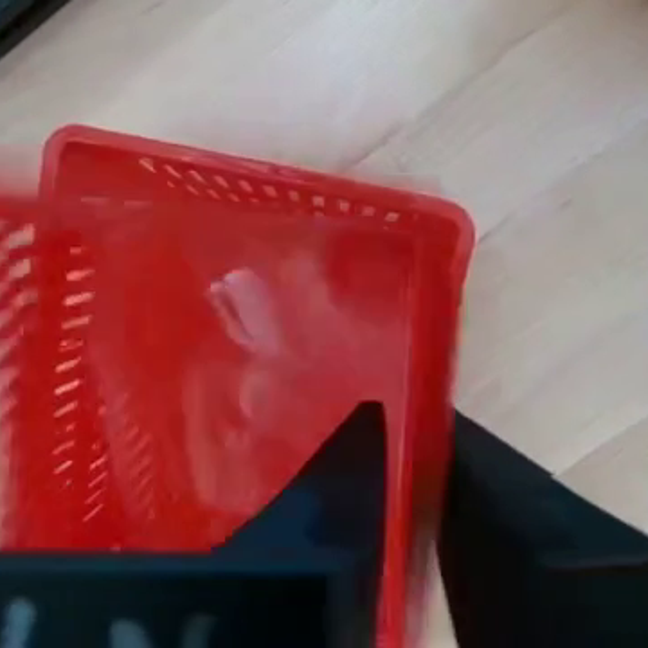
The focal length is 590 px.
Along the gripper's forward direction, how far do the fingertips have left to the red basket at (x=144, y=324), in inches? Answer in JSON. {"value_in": 3.2}
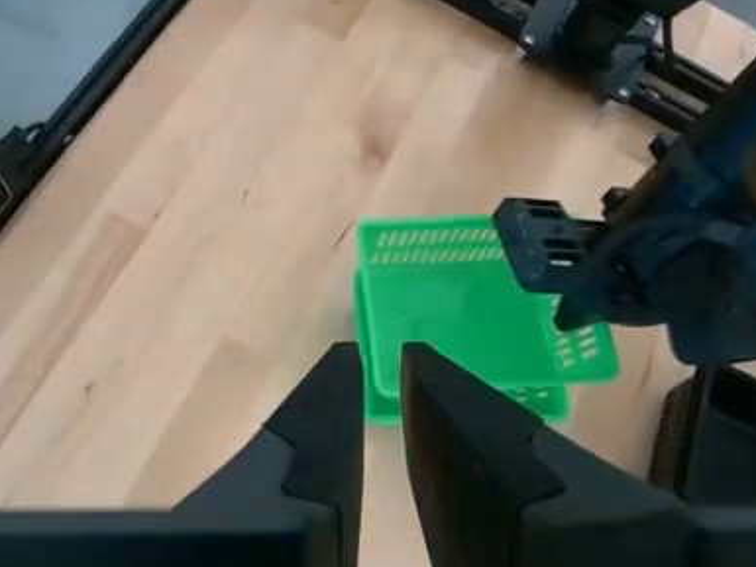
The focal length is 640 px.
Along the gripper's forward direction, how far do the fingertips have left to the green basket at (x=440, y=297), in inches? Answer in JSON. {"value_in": 13.8}
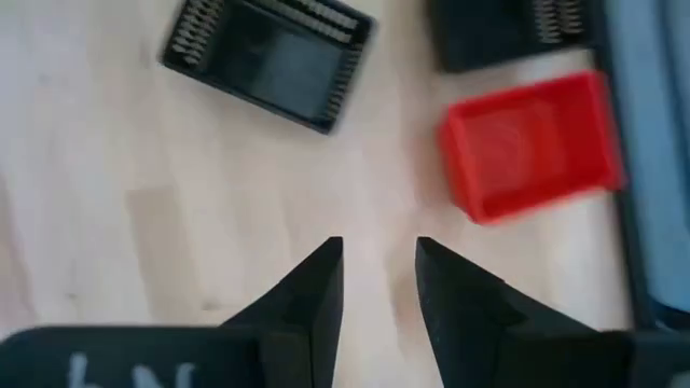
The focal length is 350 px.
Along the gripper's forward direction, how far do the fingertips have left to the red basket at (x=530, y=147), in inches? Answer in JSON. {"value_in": 10.9}
